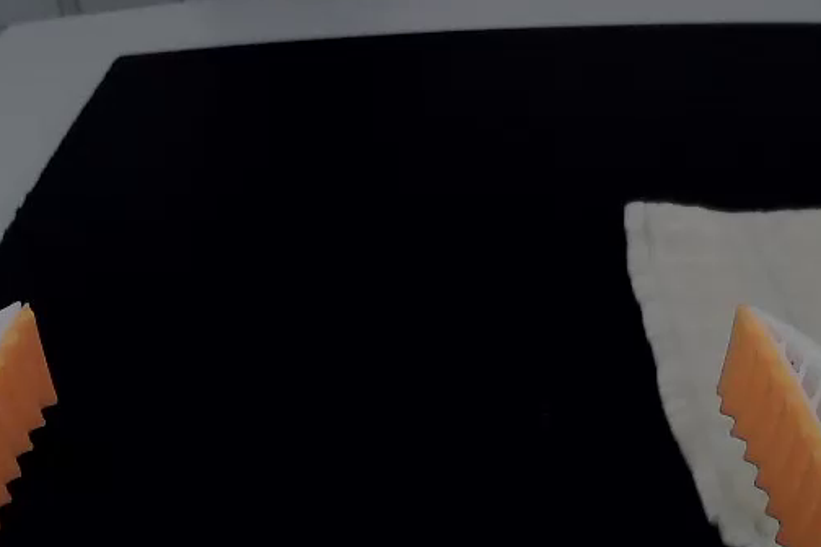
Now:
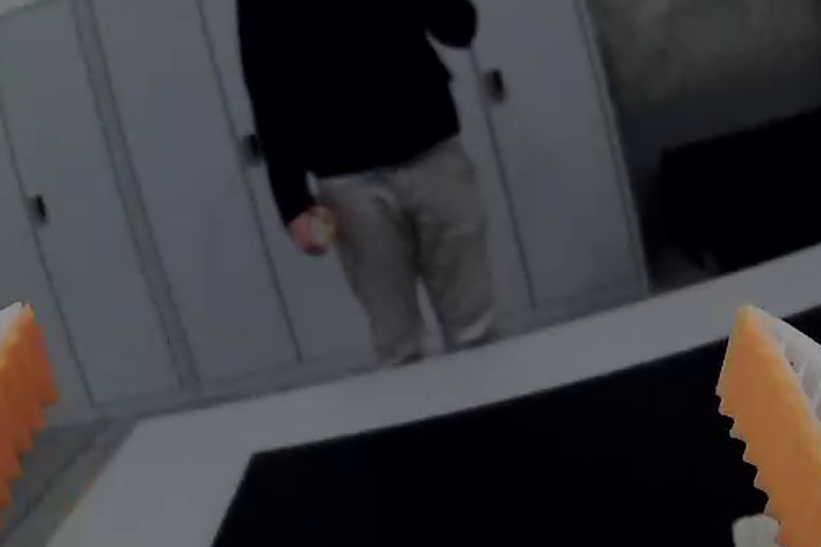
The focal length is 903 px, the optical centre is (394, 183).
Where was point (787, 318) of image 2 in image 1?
[697, 21]
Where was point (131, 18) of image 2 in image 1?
out of view
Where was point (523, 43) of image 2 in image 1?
out of view
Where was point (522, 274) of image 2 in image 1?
out of view
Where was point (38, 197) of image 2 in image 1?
out of view
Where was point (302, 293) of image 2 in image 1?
out of view
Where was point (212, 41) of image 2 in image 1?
out of view
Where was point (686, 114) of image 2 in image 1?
out of view
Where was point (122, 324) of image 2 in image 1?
out of view
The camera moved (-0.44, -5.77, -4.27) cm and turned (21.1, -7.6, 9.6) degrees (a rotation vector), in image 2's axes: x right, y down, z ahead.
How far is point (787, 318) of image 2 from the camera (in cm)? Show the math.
Same point in image 1: (697, 21)
Lens distortion: too large to triangulate
Estimated depth ≈ 88.1 cm
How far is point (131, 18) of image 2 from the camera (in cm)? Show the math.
Same point in image 1: out of view, so can't triangulate
Estimated depth ≈ 348.8 cm
